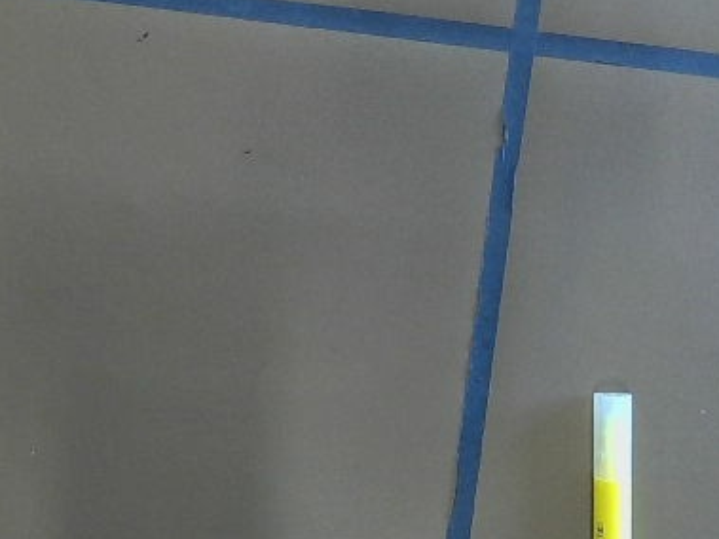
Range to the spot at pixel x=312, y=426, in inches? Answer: 14.6 inches.
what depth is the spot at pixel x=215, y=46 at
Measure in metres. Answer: 0.378 metres.
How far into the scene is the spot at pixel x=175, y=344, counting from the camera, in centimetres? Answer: 37.5 centimetres.
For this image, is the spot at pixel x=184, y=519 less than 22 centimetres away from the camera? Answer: No.
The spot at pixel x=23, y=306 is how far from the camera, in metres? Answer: 0.377 metres.
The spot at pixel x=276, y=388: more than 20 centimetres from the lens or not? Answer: Yes.
